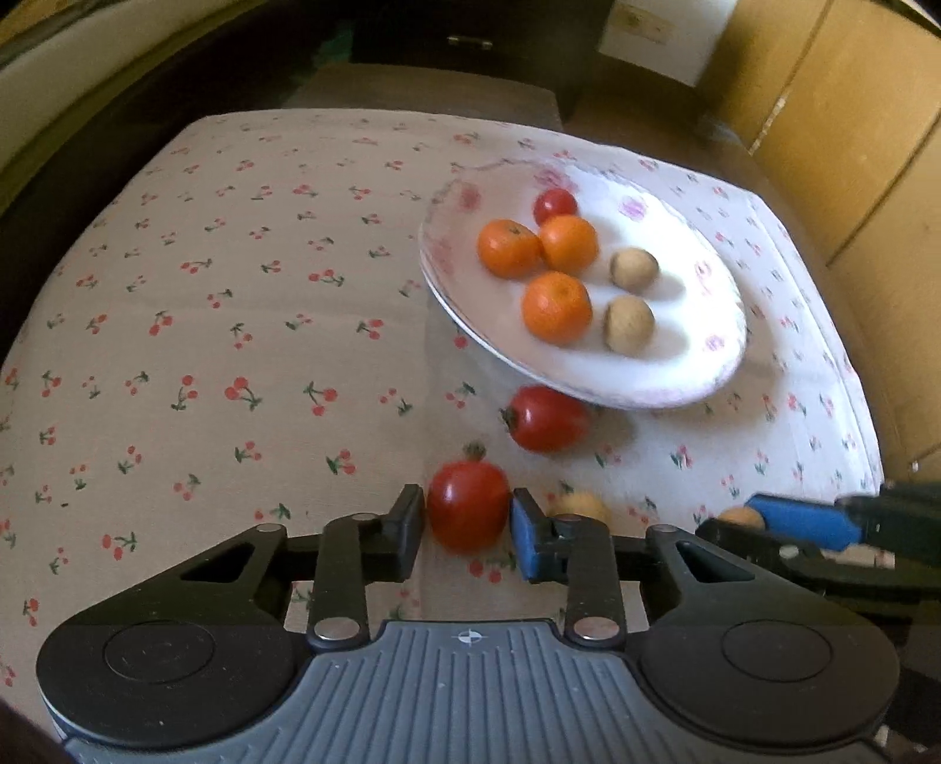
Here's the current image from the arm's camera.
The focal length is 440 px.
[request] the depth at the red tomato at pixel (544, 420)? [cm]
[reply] 17.2 centimeters
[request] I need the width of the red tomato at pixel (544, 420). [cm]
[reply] 3.4 centimeters
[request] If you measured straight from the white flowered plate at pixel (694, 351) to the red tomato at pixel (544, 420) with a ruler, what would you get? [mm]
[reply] 105 millimeters
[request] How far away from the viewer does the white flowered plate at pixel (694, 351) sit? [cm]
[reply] 21.3 centimeters
